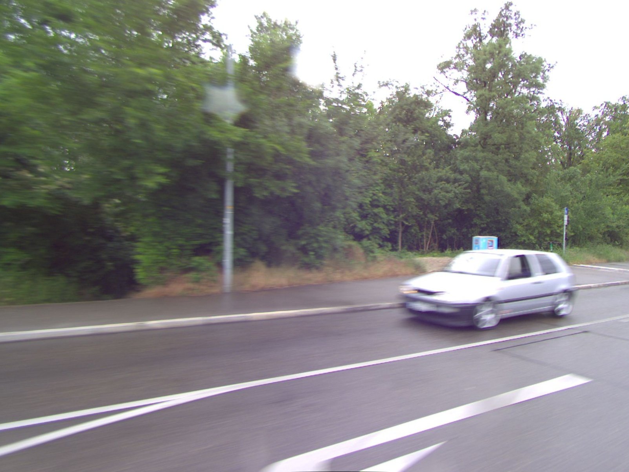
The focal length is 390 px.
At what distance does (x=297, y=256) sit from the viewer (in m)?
12.4

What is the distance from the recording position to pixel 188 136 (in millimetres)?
8300

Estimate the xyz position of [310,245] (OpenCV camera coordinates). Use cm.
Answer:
(-12, 29, 1233)

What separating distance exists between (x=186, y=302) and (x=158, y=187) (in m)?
2.86

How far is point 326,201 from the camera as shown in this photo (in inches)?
512

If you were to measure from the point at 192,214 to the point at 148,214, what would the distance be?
1026 millimetres

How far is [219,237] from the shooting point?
34.9ft

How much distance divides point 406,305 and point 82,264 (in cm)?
1050

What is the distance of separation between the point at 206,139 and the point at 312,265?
5.23m

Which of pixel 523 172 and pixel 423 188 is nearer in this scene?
pixel 423 188

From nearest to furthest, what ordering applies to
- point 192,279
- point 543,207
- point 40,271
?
point 192,279 → point 40,271 → point 543,207

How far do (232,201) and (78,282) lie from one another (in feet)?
17.6

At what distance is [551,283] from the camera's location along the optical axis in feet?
24.9

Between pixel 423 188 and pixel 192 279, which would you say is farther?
pixel 423 188

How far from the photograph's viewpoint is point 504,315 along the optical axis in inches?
271

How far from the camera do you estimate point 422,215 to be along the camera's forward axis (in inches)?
997

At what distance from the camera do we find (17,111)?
26.5ft

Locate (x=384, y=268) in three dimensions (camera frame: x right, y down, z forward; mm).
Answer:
(2432, 1104, 13329)

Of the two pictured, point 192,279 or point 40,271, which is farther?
point 40,271

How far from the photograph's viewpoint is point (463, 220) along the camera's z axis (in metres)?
27.4

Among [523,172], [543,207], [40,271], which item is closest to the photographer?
[40,271]

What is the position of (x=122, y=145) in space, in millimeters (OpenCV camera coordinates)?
(-4151, -1890, 8757)

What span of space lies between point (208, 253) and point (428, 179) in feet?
60.1
